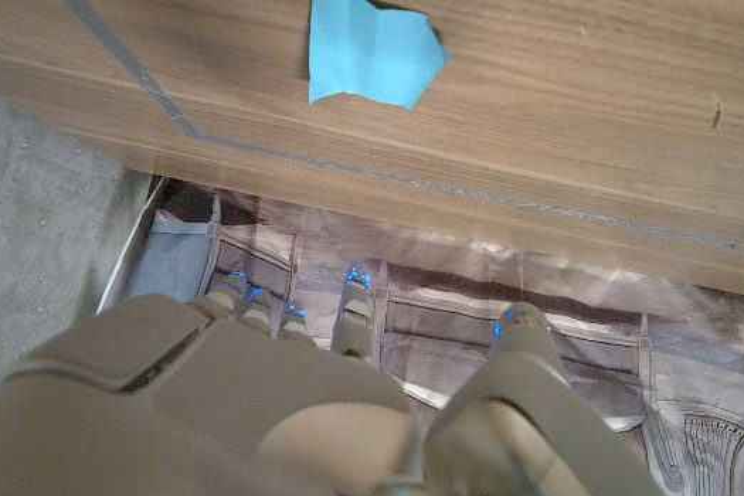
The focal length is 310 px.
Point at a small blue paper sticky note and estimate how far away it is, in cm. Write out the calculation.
Position in the image: (379, 55)
Edges: (310, 49), (447, 58)
Size in pixels = sqrt((447 - 310)**2 + (58 - 49)**2) = 137 px
Real size ~ 7.5 cm
Depth = focal length * real size / size in pixels = 310 * 7.5 / 137 = 17.0 cm
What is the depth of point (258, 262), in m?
0.610
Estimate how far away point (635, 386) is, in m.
0.641
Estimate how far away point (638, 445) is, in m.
0.597
